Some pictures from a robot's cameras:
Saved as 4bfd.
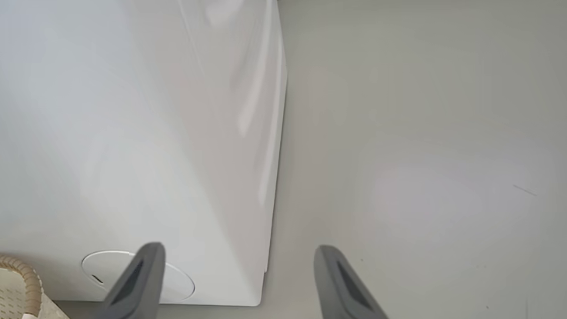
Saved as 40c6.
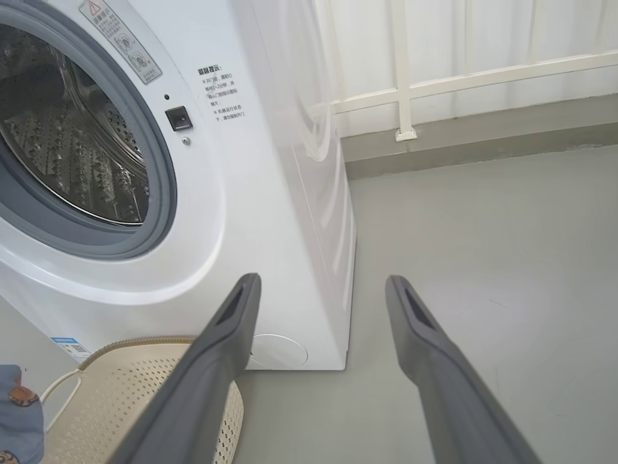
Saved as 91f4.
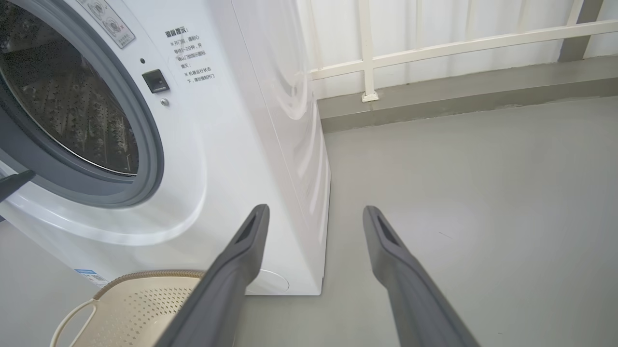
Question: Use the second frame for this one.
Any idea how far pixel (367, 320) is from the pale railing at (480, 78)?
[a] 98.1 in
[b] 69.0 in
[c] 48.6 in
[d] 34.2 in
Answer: [d] 34.2 in

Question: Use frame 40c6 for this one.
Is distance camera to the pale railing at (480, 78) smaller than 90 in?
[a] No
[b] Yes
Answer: [b] Yes

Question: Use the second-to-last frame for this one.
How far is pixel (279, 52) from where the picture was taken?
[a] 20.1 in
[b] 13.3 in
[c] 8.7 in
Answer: [b] 13.3 in

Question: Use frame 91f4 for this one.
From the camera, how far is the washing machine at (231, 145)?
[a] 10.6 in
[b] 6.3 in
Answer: [a] 10.6 in

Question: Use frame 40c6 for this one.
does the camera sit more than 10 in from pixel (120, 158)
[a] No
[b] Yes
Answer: [b] Yes

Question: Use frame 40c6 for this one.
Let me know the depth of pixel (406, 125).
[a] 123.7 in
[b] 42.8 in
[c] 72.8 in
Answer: [b] 42.8 in

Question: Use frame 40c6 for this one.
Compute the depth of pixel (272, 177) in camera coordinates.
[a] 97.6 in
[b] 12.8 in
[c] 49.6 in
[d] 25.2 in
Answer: [b] 12.8 in

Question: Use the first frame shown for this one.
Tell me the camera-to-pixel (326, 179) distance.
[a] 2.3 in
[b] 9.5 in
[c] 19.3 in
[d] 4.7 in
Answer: [c] 19.3 in

